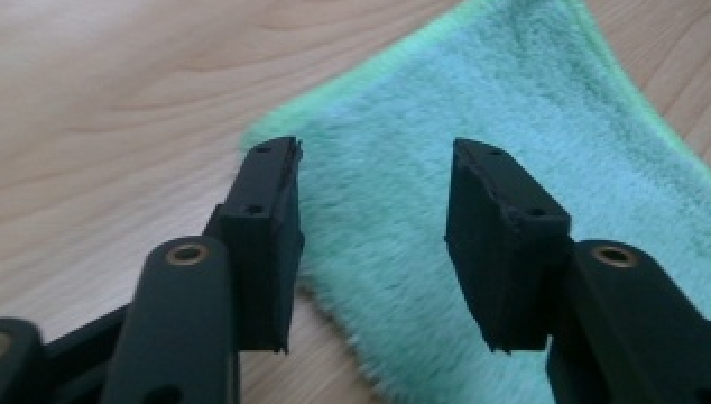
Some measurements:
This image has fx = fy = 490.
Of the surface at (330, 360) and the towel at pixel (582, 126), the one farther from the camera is the towel at pixel (582, 126).
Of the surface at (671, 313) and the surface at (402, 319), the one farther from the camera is the surface at (402, 319).
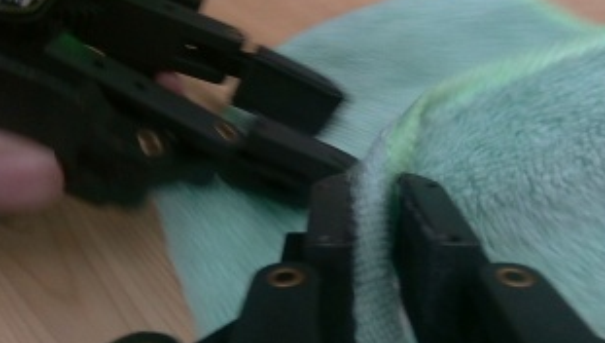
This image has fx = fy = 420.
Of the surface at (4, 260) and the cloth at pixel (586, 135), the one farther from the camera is the surface at (4, 260).
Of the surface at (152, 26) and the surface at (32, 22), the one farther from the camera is the surface at (152, 26).
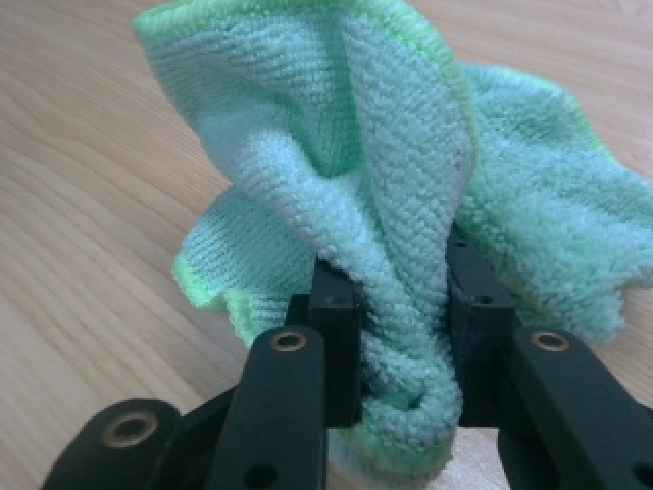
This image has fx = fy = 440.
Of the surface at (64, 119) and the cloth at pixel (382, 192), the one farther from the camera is the surface at (64, 119).
